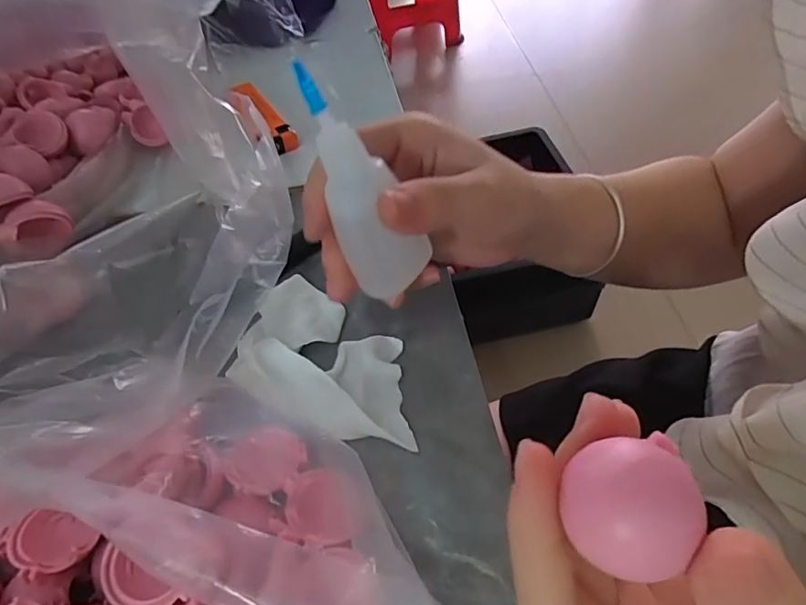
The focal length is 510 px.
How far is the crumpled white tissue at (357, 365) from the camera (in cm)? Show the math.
Opposite edges: (239, 340), (418, 450)
True span ≈ 9.5 cm
Span in the image = √((418 − 239)² + (450 − 340)²) = 210 px
Distance from the camera = focal length × true span ÷ span in the image = 510 × 9.5 ÷ 210 = 23.1 cm
